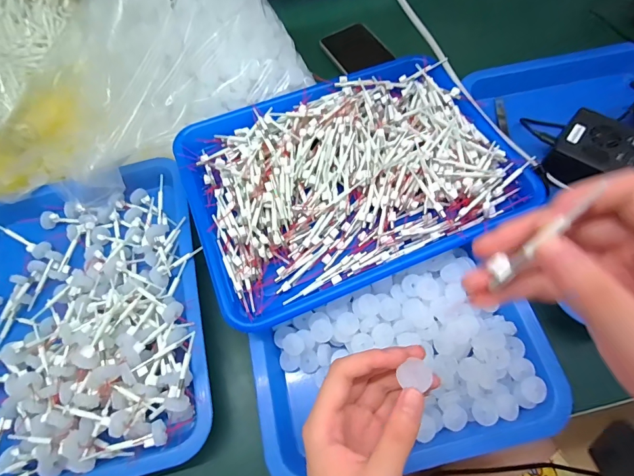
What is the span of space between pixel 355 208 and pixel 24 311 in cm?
37.8

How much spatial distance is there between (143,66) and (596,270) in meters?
0.490

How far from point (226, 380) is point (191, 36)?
0.393 m

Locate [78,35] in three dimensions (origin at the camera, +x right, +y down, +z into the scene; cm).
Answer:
(-29.1, -24.6, 45.3)

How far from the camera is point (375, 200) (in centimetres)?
37.9

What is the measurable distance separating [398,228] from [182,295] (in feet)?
0.757

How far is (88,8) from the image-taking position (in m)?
0.454

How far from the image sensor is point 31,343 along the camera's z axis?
0.354 m

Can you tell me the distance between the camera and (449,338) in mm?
341

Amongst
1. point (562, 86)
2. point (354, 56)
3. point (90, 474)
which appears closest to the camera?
point (90, 474)

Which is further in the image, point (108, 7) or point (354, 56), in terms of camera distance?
point (354, 56)

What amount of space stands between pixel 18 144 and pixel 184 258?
250 mm

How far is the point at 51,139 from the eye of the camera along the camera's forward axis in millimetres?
444

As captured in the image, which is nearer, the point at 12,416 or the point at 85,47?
the point at 12,416

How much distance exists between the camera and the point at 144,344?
341 mm

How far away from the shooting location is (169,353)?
35.1 centimetres

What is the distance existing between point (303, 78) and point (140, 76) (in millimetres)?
196

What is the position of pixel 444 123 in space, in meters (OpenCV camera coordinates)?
(0.136, -0.122, 0.396)

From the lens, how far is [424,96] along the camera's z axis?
0.429m

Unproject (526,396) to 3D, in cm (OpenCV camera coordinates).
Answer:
(18.1, 13.6, 32.0)

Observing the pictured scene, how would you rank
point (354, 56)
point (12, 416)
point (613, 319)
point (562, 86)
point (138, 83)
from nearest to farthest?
point (613, 319), point (12, 416), point (138, 83), point (562, 86), point (354, 56)

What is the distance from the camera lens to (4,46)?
1.397 ft

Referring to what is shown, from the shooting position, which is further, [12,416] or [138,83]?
[138,83]
